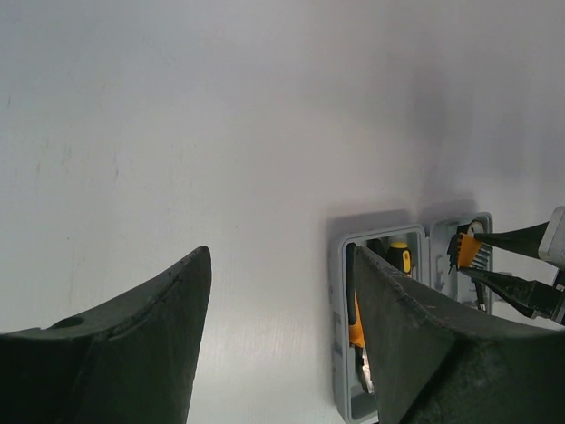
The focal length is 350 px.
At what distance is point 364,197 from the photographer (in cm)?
37.8

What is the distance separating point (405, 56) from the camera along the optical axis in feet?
1.293

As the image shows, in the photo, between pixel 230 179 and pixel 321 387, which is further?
pixel 321 387

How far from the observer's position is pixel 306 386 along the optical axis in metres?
0.357

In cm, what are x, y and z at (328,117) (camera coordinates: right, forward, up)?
(4.6, 35.0, 9.4)

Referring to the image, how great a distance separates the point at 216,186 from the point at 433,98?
0.946 feet

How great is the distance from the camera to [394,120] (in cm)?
39.2

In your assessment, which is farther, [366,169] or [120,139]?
[366,169]

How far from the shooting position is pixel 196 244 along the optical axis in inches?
11.63

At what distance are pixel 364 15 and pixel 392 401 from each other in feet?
1.231

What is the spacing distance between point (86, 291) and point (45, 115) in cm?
12.7

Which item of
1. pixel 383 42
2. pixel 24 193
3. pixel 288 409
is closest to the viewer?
pixel 24 193

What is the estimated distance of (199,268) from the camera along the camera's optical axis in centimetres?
13.0

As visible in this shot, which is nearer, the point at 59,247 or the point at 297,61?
the point at 59,247

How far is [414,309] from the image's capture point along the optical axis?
82 millimetres

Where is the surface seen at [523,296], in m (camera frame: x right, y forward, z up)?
(0.200, 0.288, -0.071)

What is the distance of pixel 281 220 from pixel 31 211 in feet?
0.637

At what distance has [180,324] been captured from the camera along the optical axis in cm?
10.6

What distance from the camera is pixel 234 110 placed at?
0.304 metres

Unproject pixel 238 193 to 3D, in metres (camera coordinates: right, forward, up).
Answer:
(-0.039, 0.310, 0.016)

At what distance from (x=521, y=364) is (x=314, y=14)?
1.171 ft

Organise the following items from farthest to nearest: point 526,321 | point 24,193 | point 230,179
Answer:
1. point 526,321
2. point 230,179
3. point 24,193

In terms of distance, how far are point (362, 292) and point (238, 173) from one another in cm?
20.0
